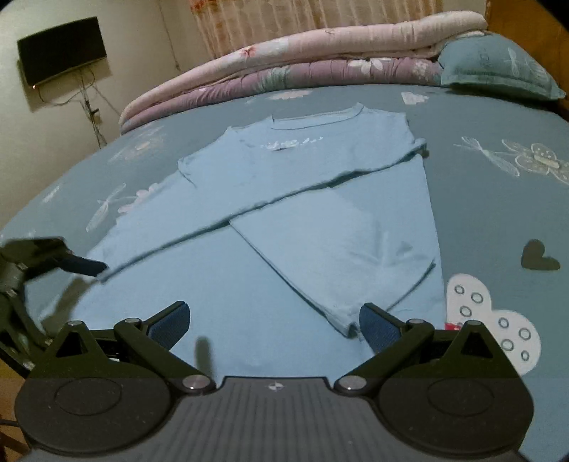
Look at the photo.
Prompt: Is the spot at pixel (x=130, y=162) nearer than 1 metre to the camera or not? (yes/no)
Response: Yes.

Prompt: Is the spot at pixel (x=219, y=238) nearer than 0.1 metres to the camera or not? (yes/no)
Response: No.

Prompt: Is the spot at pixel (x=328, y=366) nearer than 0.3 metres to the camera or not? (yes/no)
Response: Yes.

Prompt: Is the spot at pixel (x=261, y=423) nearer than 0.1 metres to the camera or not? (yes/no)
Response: Yes.

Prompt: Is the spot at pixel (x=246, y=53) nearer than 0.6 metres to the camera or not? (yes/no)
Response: No.

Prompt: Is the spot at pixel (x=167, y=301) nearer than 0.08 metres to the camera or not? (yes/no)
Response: No.

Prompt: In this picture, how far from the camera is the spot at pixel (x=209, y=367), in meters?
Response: Approximately 0.139 metres.

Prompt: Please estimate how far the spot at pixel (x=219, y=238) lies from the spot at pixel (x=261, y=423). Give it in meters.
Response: Approximately 0.197 metres.

